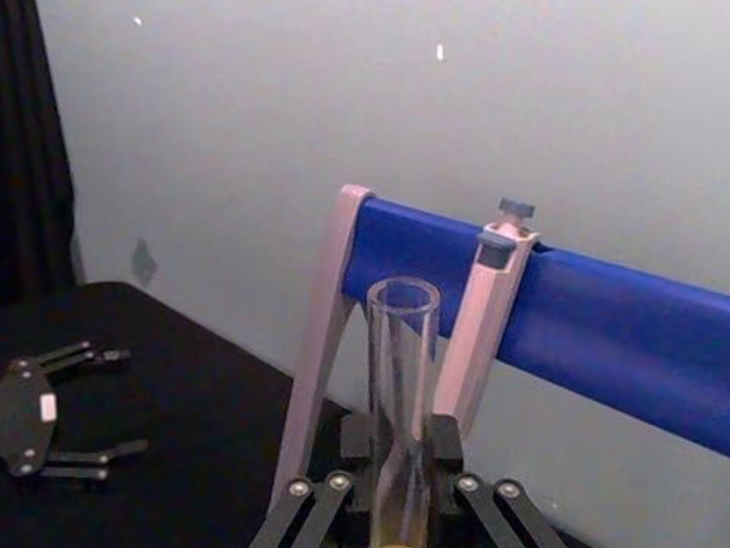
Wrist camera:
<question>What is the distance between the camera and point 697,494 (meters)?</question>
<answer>It's roughly 0.406 meters from the lens.</answer>
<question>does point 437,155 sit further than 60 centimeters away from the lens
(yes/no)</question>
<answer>no</answer>
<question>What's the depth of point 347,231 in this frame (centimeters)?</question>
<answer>I'd say 39.1 centimeters.</answer>
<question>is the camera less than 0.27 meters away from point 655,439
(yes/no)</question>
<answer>no</answer>
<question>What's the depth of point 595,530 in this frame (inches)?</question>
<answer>Maybe 18.4 inches.</answer>
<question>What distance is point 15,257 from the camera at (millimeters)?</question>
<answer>It's about 894 millimeters away.</answer>
